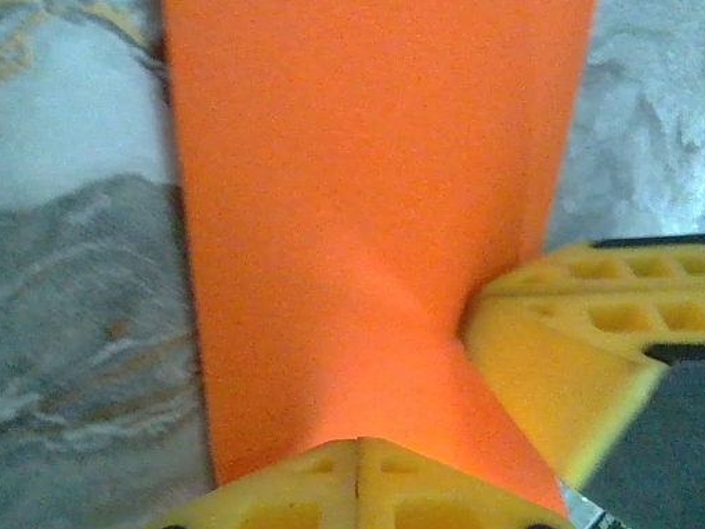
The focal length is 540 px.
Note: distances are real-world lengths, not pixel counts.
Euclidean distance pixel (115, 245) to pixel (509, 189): 85 mm
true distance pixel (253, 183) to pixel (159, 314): 21 mm
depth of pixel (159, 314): 68 mm
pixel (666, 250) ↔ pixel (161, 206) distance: 116 mm
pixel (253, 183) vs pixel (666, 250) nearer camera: Pixel (253, 183)
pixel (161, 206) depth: 63 mm
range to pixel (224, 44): 61 mm
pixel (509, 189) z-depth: 119 mm
